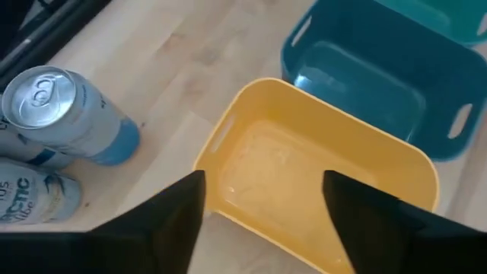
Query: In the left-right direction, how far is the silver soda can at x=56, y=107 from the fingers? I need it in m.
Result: 0.155 meters to the left
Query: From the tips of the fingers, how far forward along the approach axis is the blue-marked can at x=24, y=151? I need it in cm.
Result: 11.4 centimeters
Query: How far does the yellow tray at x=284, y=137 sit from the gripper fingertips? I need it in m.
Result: 0.206 meters
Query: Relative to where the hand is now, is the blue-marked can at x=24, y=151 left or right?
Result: left
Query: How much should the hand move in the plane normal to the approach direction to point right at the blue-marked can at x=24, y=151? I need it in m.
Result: 0.218 meters to the left, 0.033 meters down
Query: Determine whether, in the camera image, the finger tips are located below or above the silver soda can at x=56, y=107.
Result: below
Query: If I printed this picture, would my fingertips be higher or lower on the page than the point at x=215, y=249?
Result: higher
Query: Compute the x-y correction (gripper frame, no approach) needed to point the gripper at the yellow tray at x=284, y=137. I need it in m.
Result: 0.039 meters to the right, 0.048 meters down
